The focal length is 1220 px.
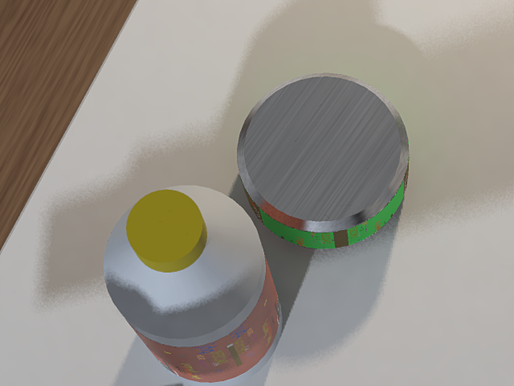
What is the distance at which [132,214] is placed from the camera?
1.555 ft

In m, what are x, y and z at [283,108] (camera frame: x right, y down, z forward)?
(0.013, -0.042, 0.606)

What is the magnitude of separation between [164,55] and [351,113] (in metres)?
0.121

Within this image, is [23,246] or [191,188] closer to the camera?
[191,188]

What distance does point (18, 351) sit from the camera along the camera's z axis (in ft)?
2.009

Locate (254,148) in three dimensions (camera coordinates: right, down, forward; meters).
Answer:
(-0.001, -0.022, 0.600)

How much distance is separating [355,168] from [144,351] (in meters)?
0.138

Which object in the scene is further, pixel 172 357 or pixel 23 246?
pixel 23 246

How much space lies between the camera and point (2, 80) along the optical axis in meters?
1.611

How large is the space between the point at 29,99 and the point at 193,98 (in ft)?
3.228

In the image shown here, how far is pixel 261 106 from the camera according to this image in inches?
23.93

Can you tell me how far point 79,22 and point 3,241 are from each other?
31.6 cm

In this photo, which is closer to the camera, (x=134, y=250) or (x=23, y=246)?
(x=134, y=250)

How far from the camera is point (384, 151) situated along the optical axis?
59.3cm

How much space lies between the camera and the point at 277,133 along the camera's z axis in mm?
602

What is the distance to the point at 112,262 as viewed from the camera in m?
0.508

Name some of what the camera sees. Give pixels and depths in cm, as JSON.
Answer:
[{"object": "can", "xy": [324, 160], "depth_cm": 59.4}]

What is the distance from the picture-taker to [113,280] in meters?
0.506
